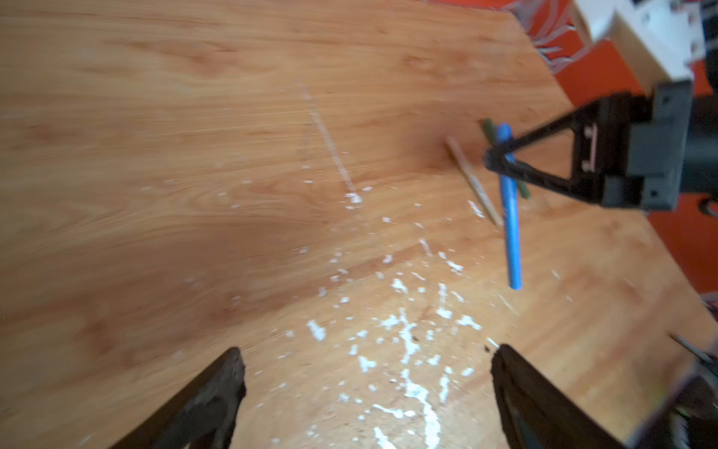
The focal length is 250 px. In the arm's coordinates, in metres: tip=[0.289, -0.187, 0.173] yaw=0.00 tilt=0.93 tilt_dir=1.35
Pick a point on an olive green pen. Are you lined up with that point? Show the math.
Olive green pen: at (486, 127)
Going straight down, the gripper lands at: (312, 349)
Error right in the image ≈ 0.256 m
Error up in the image ≈ 0.303 m
Image right, in the arm's axes = (cos(yaw), sin(yaw)) = (cos(0.00), sin(0.00)) = (1.000, 0.000)
Image up, in the arm's axes = (-sin(yaw), cos(yaw)) = (0.000, 1.000)
Move = error right · image right + error up · image up = 0.256 · (1.000, 0.000) + 0.303 · (0.000, 1.000) = (0.256, 0.303) m
New position = tip + move = (0.289, -0.187) + (0.256, 0.303) = (0.545, 0.116) m
Length of the move = √(0.256² + 0.303²) = 0.397 m
Lined up (within 0.02 m)? 0.397 ≥ 0.02, so no
